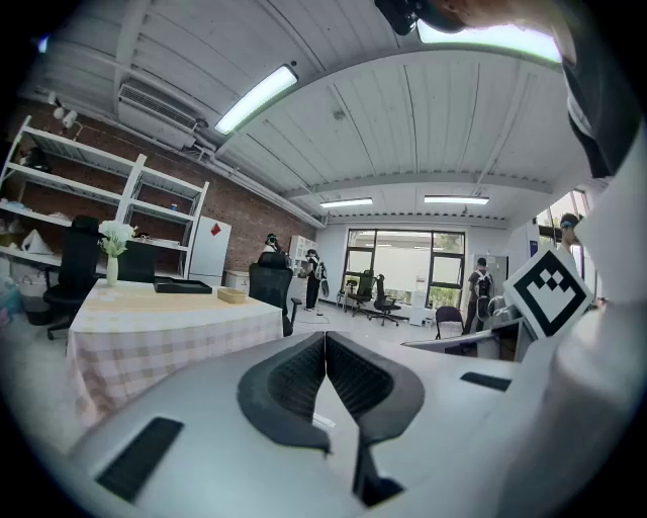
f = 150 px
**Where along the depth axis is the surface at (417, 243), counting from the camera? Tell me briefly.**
Somewhere near 3.92 meters.

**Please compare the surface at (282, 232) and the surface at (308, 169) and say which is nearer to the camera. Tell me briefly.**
The surface at (308, 169) is closer to the camera.

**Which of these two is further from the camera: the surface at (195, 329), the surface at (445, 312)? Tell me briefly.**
The surface at (445, 312) is further.

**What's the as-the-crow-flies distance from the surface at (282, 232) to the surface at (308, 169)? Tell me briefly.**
That's roughly 1.82 meters.

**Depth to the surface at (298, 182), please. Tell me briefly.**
The camera is 2.98 meters from the surface at (298, 182).

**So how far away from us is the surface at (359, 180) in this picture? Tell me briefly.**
The surface at (359, 180) sits about 2.66 meters away.

